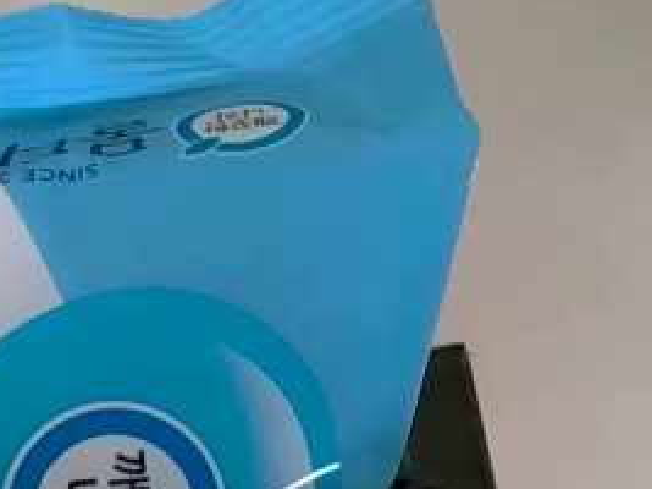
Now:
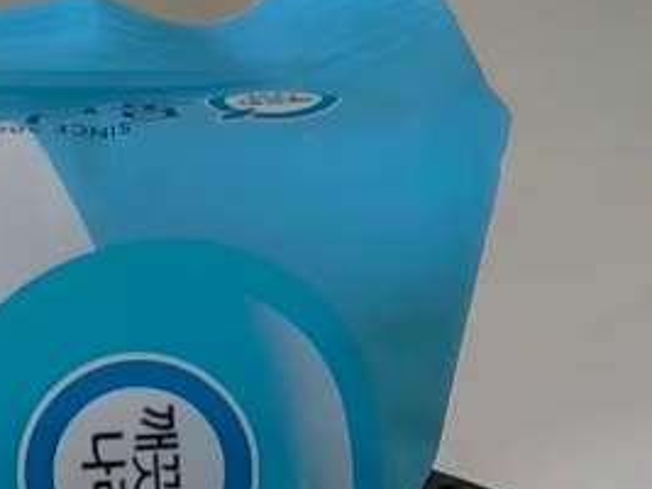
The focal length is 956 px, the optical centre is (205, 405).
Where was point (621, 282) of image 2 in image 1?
out of view
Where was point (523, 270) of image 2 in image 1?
out of view
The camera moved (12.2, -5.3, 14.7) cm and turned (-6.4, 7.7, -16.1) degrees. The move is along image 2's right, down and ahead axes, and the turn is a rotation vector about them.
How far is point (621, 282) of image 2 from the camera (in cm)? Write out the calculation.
Same point in image 1: out of view, so can't triangulate
Depth by eye ≈ 15.4 cm
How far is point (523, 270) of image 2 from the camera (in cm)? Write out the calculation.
Same point in image 1: out of view, so can't triangulate
Depth by eye ≈ 15.0 cm
